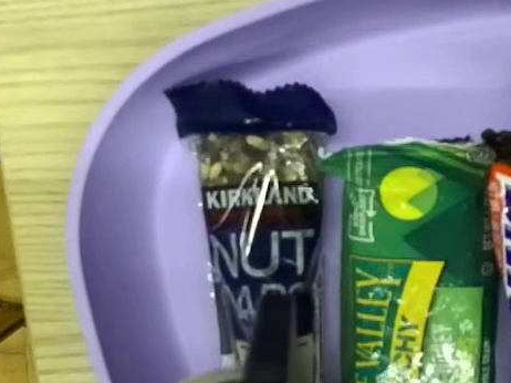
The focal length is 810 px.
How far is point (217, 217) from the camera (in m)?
0.22
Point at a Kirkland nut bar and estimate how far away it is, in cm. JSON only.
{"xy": [263, 239], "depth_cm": 21.3}
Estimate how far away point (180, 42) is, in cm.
19.8
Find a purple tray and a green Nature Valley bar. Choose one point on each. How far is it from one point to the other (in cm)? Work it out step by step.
Purple tray: at (468, 61), depth ≈ 21.6 cm
Green Nature Valley bar: at (407, 216), depth ≈ 20.4 cm
Difference in the image plane ≈ 4.5 cm
Depth difference = 21.6 − 20.4 = 1.2 cm
Distance = √(difference in the image plane² + depth difference²) = √(4.5² + 1.2²) = 4.7 cm
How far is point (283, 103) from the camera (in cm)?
21.0
